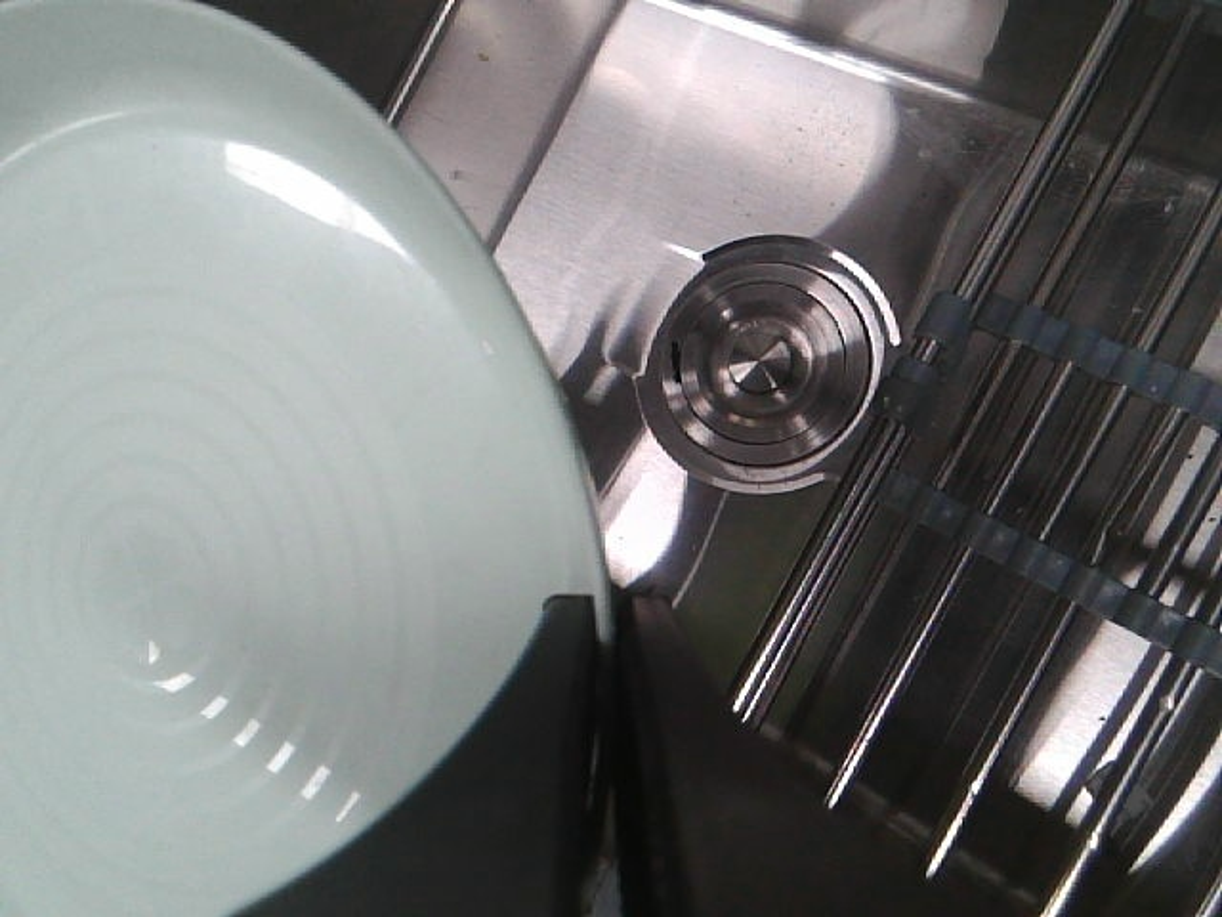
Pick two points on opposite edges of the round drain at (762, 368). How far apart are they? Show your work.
True size ≈ 13.2 cm
Edge pixels: (706, 481), (824, 245)
Size in pixels = √((824 - 706)² + (481 - 245)²) = 264 px
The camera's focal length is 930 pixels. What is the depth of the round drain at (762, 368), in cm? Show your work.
Depth = focal length · true size / size in pixels = 930 · 13.2 / 264 = 46.5 cm
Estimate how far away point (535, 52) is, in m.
0.51
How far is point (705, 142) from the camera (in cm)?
49.5
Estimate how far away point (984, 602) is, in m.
0.40
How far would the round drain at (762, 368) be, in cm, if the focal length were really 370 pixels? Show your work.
Depth = focal length · true size / size in pixels = 370 · 13.2 / 264 = 18.5 cm
